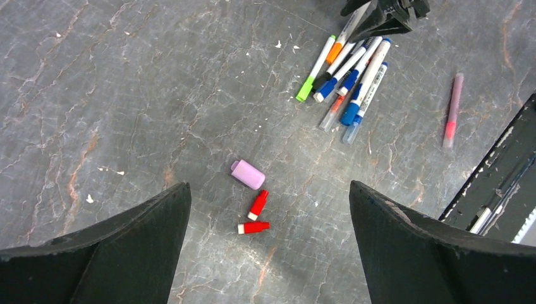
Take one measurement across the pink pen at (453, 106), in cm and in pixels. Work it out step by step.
Real size ~ 12.1 cm
Edge pixels: (447, 148), (459, 73)
Size in pixels = sqrt((459 - 447)**2 + (148 - 73)**2) = 76 px
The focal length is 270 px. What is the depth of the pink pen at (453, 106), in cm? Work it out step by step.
Distance = focal length * real size / size in pixels = 270 * 12.1 / 76 = 43.0 cm
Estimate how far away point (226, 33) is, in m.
0.369
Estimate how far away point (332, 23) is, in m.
0.396
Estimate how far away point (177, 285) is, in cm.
34.3
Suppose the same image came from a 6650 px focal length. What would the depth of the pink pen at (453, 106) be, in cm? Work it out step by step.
Distance = focal length * real size / size in pixels = 6650 * 12.1 / 76 = 1058.8 cm
